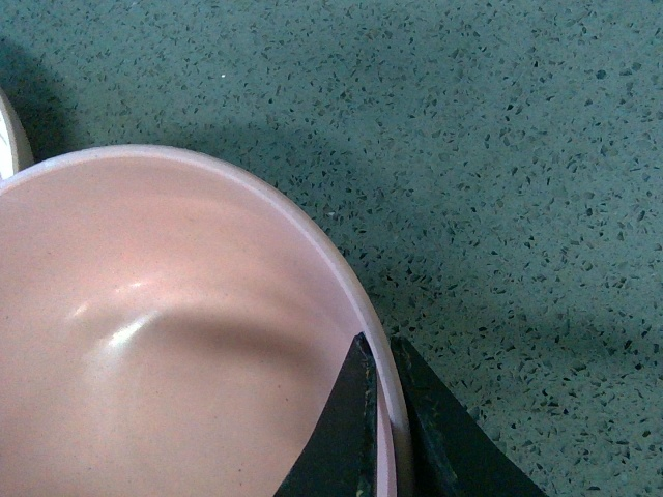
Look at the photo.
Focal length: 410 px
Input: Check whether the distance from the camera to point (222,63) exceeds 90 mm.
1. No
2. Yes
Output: 2.
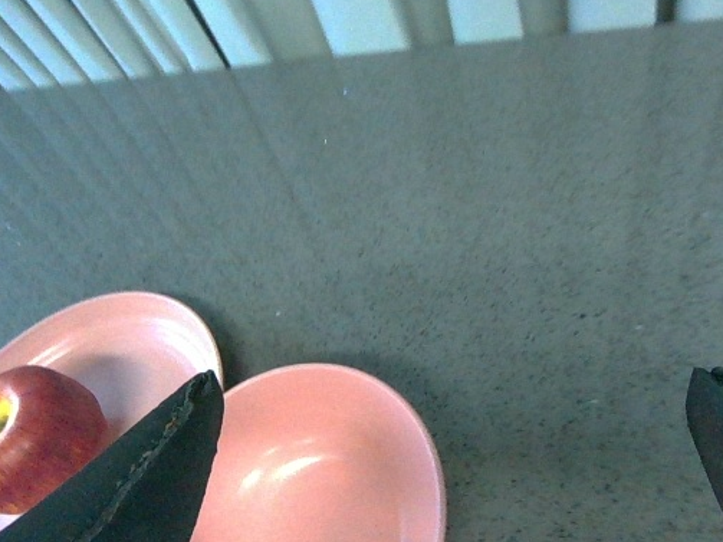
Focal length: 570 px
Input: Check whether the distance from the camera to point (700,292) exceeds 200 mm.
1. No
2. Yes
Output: 2.
